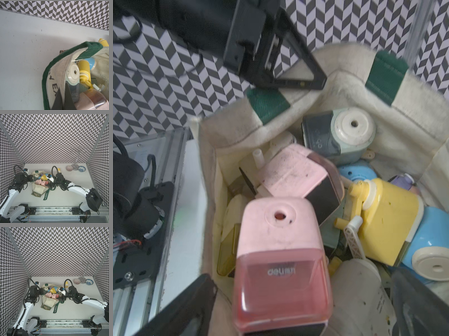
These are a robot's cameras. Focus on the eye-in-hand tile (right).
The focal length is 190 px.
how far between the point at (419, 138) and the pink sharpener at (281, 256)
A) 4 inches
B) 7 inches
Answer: B) 7 inches
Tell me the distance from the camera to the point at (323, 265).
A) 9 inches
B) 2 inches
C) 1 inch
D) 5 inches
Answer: D) 5 inches
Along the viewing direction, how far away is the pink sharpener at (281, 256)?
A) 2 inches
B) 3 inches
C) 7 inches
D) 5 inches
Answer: D) 5 inches
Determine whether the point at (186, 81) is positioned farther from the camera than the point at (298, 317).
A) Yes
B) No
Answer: A) Yes
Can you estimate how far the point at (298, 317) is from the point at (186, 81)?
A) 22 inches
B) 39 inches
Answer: A) 22 inches
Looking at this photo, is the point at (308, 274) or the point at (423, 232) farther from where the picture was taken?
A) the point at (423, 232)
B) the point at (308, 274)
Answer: A) the point at (423, 232)
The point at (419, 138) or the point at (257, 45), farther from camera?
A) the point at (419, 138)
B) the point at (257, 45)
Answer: A) the point at (419, 138)
